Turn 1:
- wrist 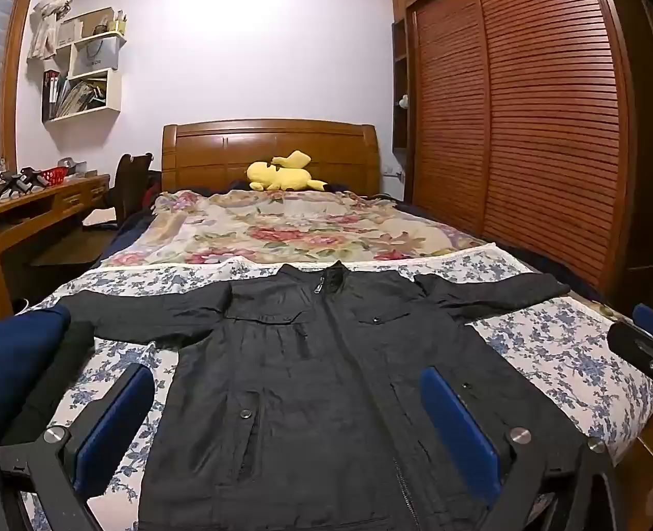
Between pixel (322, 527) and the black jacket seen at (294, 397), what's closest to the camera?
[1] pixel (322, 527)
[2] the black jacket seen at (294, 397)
[1] pixel (322, 527)
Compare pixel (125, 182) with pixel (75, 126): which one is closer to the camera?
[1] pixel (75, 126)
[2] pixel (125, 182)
[2] pixel (125, 182)
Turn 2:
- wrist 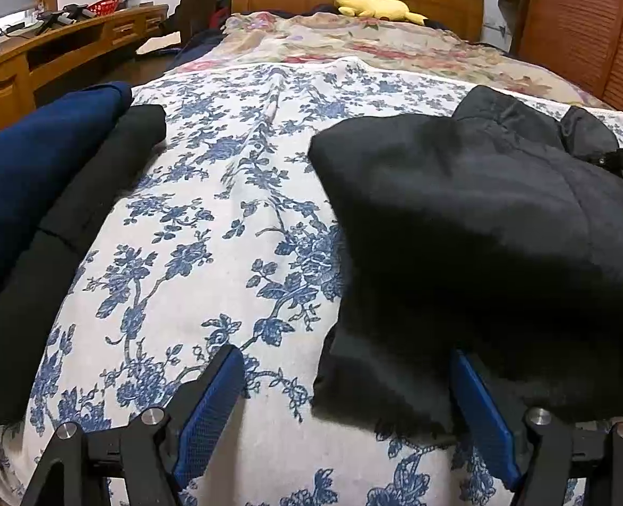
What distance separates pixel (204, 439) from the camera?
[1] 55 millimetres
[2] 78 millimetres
[2] 78 millimetres
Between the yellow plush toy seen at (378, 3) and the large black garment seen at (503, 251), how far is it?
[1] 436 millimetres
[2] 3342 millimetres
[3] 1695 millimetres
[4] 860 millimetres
[3] 1695 millimetres
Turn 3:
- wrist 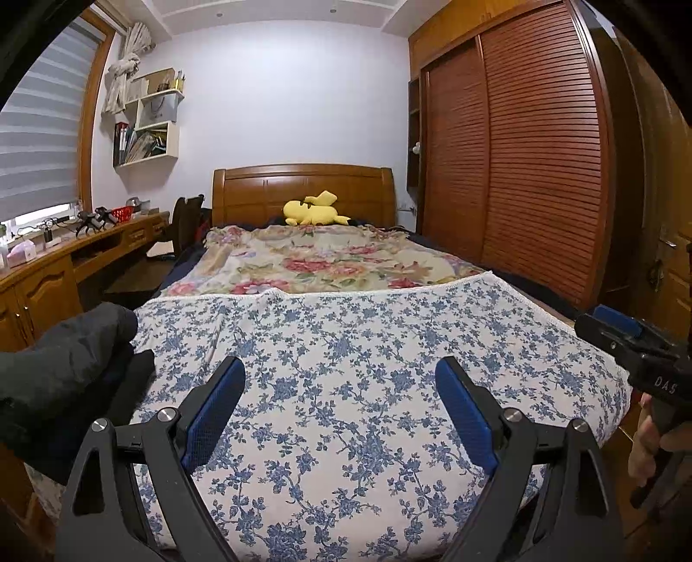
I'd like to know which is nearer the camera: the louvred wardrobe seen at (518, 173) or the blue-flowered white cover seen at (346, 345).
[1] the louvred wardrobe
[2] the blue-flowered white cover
[2] the blue-flowered white cover
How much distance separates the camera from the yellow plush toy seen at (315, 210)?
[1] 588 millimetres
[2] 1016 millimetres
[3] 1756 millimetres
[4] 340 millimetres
[3] 1756 millimetres
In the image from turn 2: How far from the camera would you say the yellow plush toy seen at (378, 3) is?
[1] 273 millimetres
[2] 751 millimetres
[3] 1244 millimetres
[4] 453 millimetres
[3] 1244 millimetres
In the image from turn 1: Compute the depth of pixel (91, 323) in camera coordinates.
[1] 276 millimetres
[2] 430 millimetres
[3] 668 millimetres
[2] 430 millimetres
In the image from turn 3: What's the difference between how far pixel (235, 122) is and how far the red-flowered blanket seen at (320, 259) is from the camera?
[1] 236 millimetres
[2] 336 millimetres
[2] 336 millimetres
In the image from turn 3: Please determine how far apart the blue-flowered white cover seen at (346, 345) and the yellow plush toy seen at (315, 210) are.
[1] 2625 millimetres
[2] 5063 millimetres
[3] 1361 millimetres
[3] 1361 millimetres
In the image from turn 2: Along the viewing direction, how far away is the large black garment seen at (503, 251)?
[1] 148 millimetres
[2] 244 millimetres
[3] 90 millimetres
[3] 90 millimetres
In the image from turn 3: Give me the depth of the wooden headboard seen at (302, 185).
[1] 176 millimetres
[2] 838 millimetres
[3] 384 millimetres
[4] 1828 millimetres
[4] 1828 millimetres
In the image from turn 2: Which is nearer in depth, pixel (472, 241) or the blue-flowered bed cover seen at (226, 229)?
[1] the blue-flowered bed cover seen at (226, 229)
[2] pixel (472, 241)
[2] pixel (472, 241)
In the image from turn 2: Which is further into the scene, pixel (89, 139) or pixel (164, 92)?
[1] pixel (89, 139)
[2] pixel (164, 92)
[2] pixel (164, 92)
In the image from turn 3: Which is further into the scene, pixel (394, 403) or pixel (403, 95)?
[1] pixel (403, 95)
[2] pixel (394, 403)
[1] pixel (403, 95)
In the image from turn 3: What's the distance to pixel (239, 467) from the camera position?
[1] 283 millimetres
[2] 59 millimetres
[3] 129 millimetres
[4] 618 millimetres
[1] 283 millimetres
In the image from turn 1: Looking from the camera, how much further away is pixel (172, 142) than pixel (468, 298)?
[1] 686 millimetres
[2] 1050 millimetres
[2] 1050 millimetres
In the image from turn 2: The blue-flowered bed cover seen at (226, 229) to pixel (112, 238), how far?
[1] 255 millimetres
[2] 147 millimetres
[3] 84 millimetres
[3] 84 millimetres
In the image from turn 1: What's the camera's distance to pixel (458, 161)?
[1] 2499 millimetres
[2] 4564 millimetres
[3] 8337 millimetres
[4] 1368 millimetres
[4] 1368 millimetres
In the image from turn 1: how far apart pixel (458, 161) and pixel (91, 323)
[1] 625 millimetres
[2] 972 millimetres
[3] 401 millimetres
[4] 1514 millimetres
[4] 1514 millimetres
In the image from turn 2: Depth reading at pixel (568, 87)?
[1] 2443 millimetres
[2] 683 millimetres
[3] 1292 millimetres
[2] 683 millimetres
